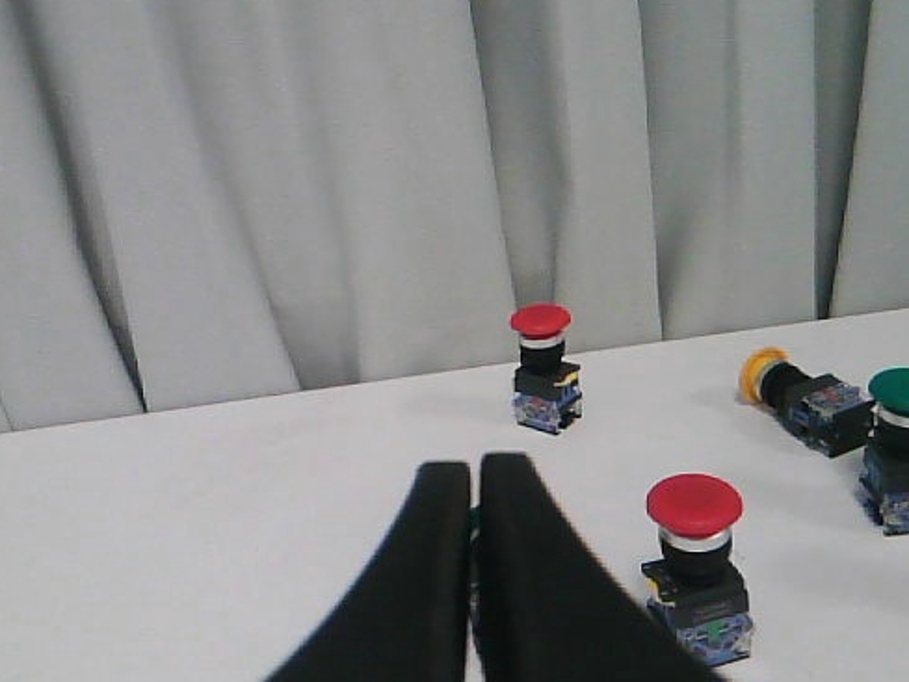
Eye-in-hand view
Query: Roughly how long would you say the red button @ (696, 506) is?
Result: 37 millimetres
